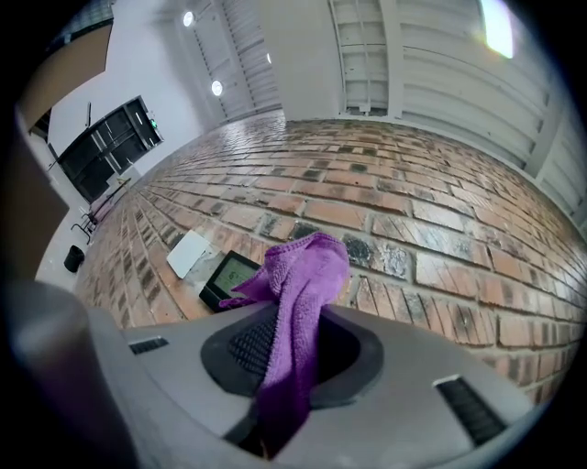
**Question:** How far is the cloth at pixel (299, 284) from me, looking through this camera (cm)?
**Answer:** 9.5

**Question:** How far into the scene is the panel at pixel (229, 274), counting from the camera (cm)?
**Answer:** 18.4

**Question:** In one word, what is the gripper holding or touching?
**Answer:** Cloth

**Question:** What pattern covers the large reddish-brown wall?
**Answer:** Rows of bricks with mortar lines

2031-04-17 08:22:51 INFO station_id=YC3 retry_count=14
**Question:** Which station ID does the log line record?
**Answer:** The log line records the station ID YC3.

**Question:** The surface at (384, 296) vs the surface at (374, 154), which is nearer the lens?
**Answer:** surface at (384, 296)

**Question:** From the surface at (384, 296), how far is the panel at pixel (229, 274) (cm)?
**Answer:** 20.5

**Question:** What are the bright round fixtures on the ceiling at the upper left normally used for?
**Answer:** Lighting the room

